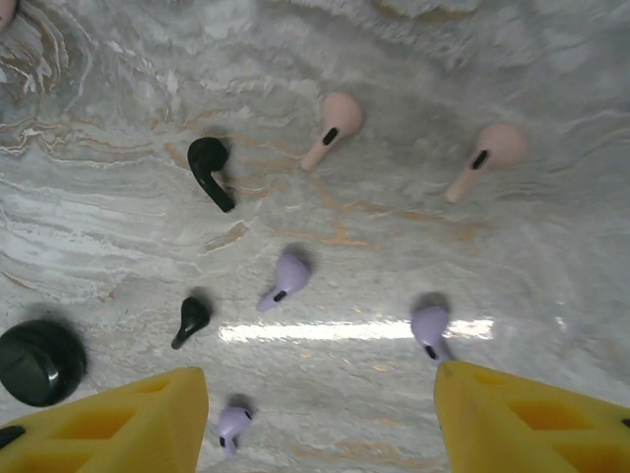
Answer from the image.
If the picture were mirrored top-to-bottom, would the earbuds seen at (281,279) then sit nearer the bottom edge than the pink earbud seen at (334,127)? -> no
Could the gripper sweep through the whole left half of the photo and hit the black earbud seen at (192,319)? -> yes
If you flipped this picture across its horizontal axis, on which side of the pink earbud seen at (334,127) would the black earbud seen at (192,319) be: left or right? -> left
